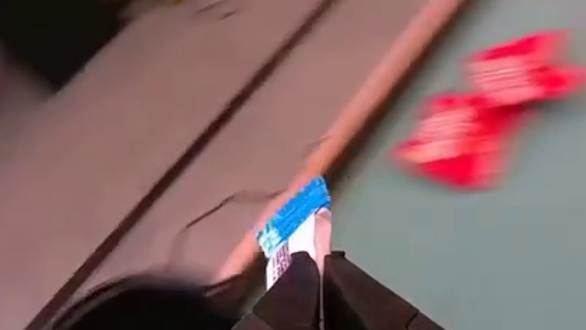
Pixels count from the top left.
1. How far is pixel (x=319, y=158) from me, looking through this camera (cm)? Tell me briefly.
Estimated at 40.1 centimeters.
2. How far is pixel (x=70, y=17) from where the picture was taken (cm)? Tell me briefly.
224.5 centimeters or so.
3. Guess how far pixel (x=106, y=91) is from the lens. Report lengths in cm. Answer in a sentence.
Pixel (x=106, y=91) sits about 220.9 centimeters away.
